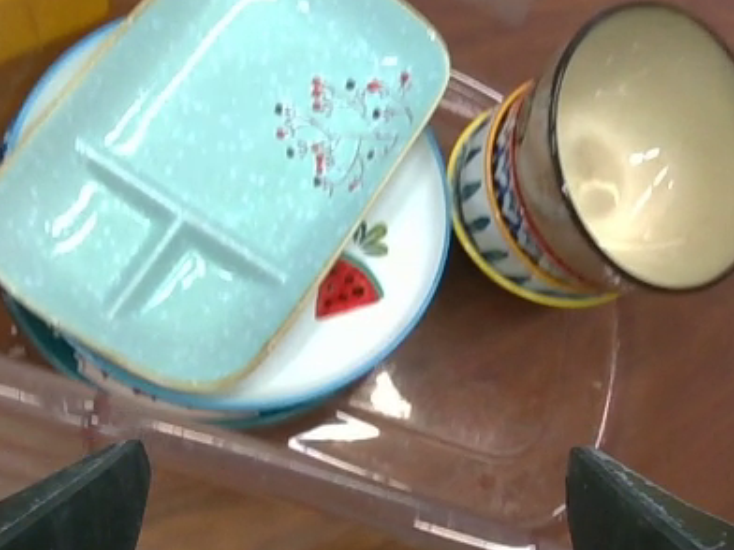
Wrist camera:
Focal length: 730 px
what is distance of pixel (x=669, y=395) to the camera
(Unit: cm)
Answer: 42.8
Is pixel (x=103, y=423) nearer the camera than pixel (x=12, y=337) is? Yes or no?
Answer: yes
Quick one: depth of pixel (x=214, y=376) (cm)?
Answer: 30.6
